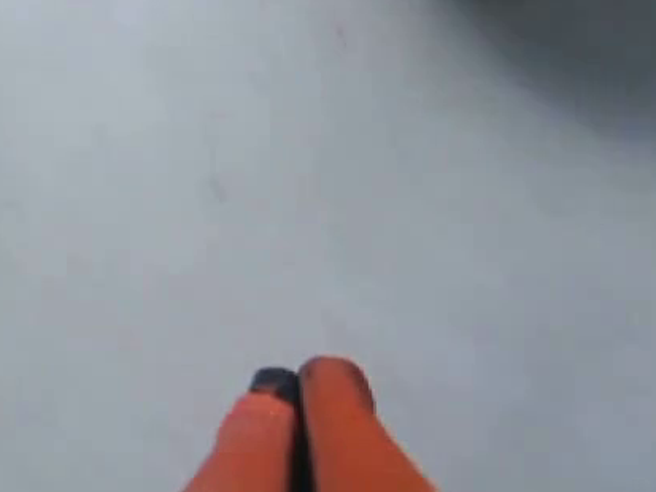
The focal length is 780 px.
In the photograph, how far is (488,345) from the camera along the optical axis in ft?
0.73

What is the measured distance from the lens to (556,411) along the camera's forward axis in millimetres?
219

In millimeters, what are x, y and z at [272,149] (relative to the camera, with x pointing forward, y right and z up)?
(228, -16, 28)

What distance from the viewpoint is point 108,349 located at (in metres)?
0.25

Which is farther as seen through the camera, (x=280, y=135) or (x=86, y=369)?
(x=86, y=369)

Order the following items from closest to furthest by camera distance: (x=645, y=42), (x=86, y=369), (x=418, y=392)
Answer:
(x=645, y=42) → (x=418, y=392) → (x=86, y=369)

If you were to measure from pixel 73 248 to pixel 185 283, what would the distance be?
3.8 cm

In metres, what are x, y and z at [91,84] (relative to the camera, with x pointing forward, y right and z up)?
(0.236, -0.073, 0.049)

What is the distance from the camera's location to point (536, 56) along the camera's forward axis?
21.1 cm

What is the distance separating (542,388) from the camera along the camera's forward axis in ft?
0.72

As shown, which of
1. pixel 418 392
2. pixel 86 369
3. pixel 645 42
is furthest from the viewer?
pixel 86 369

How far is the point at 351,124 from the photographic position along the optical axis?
0.731 feet

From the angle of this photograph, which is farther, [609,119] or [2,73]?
[2,73]

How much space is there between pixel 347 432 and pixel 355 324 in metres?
0.13

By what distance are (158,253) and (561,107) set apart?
12.4cm

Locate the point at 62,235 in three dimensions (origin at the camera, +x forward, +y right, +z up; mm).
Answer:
(244, -84, 3)

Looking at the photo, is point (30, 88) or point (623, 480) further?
point (30, 88)

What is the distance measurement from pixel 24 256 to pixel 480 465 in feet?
0.50

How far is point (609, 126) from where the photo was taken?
0.21 metres

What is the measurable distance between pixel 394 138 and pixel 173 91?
0.07 meters

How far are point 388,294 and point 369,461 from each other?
0.14 m

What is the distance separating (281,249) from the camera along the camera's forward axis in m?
0.23

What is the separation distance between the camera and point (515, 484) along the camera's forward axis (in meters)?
0.22
